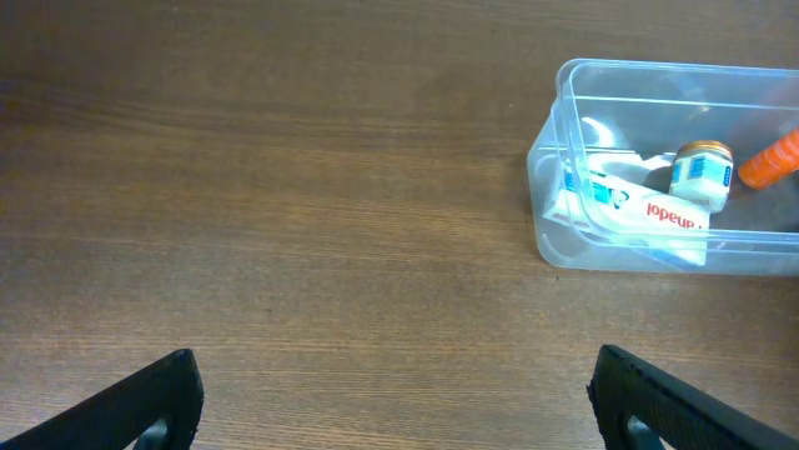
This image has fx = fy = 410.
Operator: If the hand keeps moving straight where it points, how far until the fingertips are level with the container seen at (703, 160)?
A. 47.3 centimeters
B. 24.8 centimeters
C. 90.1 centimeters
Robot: B
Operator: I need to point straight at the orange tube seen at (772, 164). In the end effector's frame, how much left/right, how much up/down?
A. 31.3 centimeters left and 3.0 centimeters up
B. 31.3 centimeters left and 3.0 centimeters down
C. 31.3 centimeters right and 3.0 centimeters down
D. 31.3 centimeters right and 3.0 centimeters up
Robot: C
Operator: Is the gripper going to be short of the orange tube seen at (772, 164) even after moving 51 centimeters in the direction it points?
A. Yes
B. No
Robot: B
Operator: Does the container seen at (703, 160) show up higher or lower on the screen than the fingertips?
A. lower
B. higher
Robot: B
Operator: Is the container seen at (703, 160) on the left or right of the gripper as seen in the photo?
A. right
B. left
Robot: A
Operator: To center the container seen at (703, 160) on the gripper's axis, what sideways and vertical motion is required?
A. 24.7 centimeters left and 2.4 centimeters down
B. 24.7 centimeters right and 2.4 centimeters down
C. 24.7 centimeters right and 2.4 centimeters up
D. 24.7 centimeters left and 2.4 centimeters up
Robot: B
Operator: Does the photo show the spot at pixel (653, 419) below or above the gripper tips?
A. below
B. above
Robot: A
